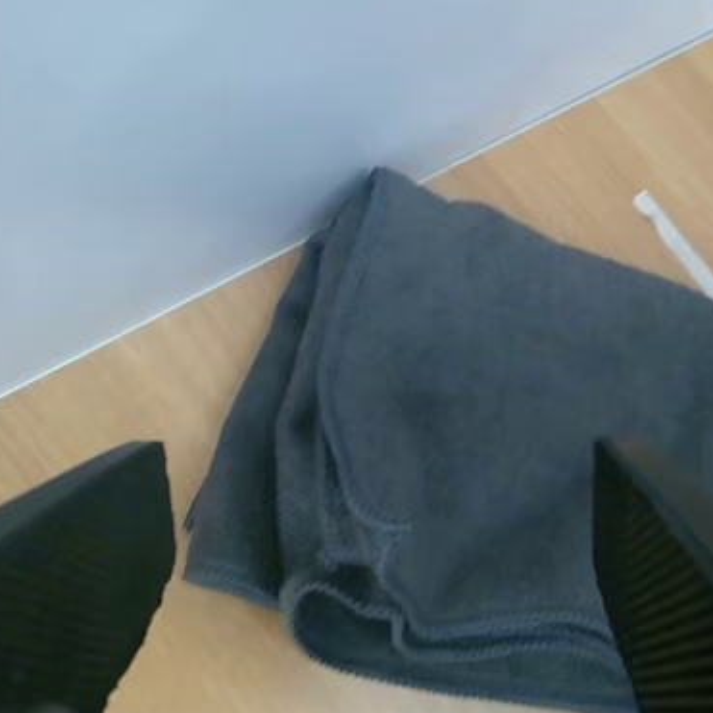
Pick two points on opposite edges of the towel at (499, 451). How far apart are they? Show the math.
Actual size ≈ 18.2 cm
Opposite edges: (404, 684), (582, 252)
Size in the image = √((582 − 404)² + (684 − 252)²) = 467 px
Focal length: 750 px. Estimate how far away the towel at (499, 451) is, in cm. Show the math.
Depth = focal length × actual size / size in the image = 750 × 18.2 / 467 = 29.2 cm
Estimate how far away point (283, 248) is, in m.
0.300
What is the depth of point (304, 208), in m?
0.277
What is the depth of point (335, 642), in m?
0.246
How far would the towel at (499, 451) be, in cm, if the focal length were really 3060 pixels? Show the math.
Depth = focal length × actual size / size in the image = 3060 × 18.2 / 467 = 119.3 cm
